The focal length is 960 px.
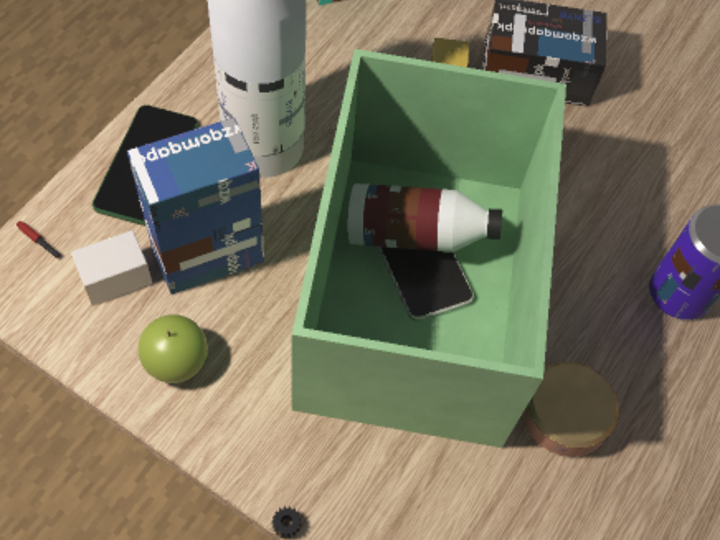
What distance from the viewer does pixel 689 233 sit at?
0.889 meters

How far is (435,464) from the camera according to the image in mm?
889

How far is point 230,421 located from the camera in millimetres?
896

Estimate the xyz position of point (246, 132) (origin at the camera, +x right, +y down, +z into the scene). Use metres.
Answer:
(-0.113, -0.137, 0.963)

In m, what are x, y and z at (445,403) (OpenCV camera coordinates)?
(0.073, 0.115, 0.829)

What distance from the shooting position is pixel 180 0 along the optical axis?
6.899 ft

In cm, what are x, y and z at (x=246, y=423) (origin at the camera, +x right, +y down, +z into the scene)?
(-10.6, 14.4, 89.7)

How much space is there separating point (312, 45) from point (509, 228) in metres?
0.323

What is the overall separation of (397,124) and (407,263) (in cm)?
14.1

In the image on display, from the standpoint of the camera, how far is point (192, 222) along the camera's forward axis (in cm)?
86.1

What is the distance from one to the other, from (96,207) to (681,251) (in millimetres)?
582

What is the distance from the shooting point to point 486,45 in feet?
3.644

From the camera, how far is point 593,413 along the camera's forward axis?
2.905 feet

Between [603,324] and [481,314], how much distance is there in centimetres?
12.4

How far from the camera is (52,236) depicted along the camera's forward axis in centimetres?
97.9

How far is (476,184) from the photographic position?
1040mm
